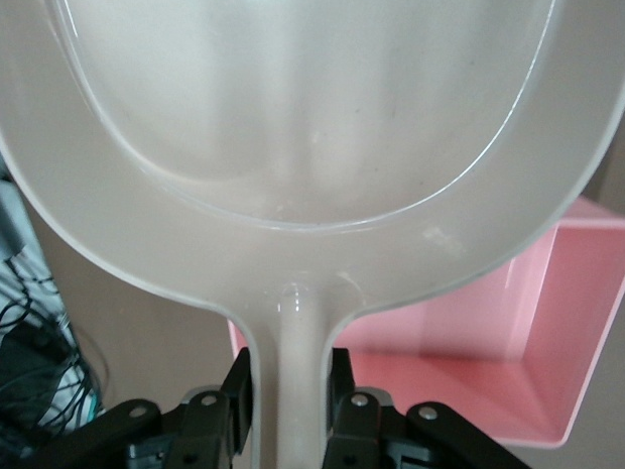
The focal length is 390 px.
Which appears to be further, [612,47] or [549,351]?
[549,351]

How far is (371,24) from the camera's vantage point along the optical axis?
15.9 centimetres

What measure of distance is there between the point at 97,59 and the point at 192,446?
0.503 feet

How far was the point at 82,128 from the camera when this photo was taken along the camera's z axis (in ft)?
0.511

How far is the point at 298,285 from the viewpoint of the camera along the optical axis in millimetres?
155

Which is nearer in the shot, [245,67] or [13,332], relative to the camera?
[245,67]

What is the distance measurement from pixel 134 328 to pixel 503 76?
521mm

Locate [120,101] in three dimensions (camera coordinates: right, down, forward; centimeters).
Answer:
(-8.2, -5.7, 16.8)

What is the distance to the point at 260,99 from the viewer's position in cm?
17.1

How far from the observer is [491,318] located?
43.4 centimetres

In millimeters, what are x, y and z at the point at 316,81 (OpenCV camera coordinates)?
(2, -66, 168)

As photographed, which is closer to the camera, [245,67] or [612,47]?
[612,47]

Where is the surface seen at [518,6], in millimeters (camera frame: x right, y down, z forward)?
(82, -90, 153)

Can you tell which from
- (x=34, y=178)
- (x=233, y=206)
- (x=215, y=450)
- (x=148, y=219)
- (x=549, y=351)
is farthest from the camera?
(x=549, y=351)

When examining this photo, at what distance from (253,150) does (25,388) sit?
2.065 feet

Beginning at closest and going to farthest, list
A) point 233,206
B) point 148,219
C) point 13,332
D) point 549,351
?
point 148,219
point 233,206
point 549,351
point 13,332

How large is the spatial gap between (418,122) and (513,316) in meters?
0.343

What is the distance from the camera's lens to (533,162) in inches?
5.88

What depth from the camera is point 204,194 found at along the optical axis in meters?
0.180

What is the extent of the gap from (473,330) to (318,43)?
0.386m

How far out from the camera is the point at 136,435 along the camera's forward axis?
0.103 meters

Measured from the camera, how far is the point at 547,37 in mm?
153

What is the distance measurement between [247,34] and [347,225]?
92mm
